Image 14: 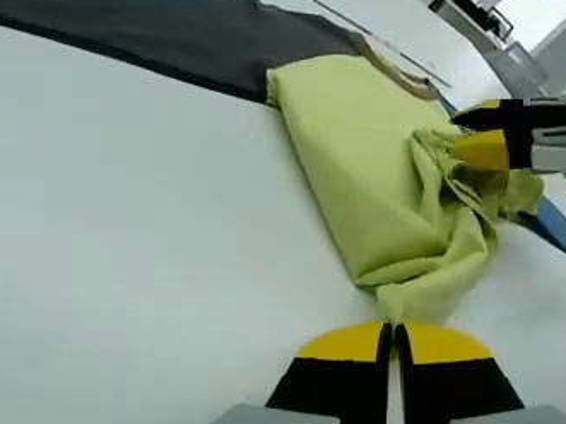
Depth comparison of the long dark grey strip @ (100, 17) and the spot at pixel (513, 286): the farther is the spot at pixel (513, 286).
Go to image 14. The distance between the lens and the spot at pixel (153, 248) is 5 inches.
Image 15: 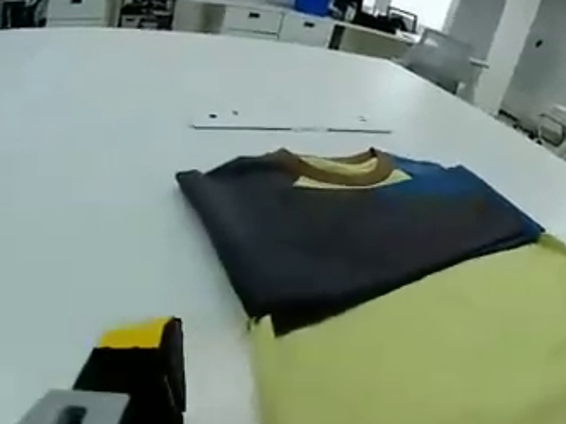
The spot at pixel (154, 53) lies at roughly 25 inches from the camera.
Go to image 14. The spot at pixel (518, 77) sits 88 inches from the camera.
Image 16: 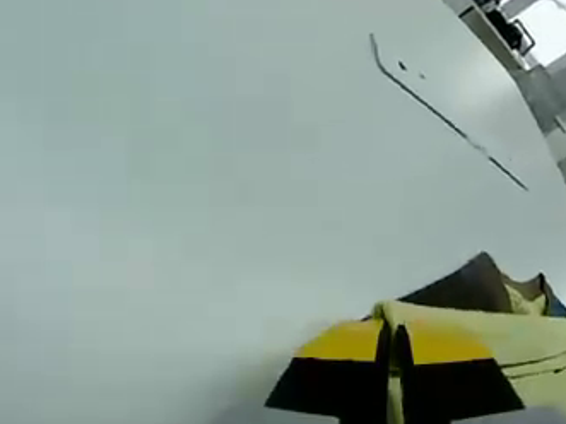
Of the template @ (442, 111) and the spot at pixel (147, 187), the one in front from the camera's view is the spot at pixel (147, 187).
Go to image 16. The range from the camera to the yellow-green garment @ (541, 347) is 7 inches.
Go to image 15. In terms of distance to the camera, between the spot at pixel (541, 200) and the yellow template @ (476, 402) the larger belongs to the spot at pixel (541, 200).
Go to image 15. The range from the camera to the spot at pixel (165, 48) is 27 inches.
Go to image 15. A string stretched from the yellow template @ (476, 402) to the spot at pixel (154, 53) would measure 28 inches.
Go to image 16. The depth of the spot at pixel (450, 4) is 72 inches.
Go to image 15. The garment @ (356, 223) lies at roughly 11 inches from the camera.
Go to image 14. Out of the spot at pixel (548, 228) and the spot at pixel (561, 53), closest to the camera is the spot at pixel (548, 228).
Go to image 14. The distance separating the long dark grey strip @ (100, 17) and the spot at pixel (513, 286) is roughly 14 inches.
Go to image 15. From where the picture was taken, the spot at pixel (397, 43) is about 101 inches away.
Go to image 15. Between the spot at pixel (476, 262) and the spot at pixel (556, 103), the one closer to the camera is the spot at pixel (476, 262).
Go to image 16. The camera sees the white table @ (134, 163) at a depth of 4 inches.
